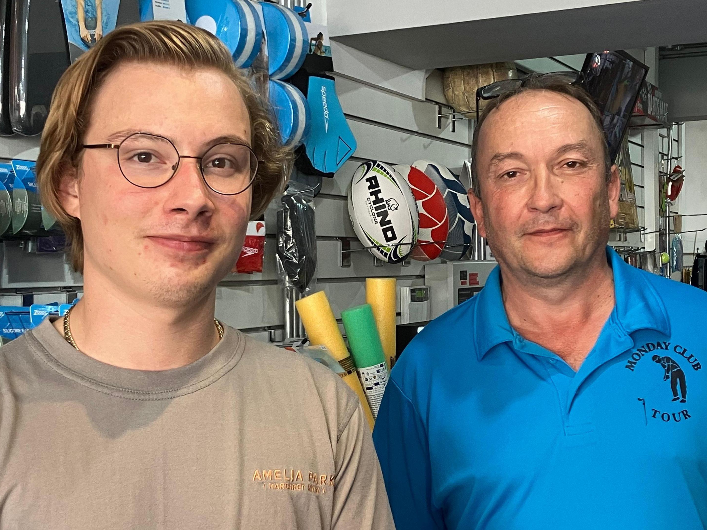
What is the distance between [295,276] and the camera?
9.89 feet

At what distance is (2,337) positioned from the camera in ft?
6.40

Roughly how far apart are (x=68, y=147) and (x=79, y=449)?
41cm

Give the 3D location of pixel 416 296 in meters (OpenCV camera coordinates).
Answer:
(0.29, 0.14, 3.93)

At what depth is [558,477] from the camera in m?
1.57

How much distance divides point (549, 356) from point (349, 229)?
1.98 meters

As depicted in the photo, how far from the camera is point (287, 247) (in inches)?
118

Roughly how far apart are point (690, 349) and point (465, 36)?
6.65 feet

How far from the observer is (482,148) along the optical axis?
5.85 ft

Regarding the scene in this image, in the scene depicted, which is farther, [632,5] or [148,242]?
[632,5]

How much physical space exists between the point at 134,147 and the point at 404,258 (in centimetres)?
241

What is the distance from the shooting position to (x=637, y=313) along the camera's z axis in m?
1.68

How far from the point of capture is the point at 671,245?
8416 millimetres

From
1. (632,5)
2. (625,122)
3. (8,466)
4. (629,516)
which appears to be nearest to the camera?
(8,466)

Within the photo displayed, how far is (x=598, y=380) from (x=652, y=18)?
2017mm

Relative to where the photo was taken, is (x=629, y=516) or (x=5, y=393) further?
(x=629, y=516)

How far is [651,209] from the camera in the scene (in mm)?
7803

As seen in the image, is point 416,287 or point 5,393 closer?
point 5,393

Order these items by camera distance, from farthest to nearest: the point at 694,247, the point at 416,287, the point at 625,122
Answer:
1. the point at 694,247
2. the point at 625,122
3. the point at 416,287

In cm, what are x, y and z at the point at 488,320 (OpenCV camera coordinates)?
(27, 11, 175)

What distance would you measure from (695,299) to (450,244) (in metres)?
2.07

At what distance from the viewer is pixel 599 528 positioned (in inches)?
60.6

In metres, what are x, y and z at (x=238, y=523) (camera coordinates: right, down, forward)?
(-0.14, 0.33, 1.09)
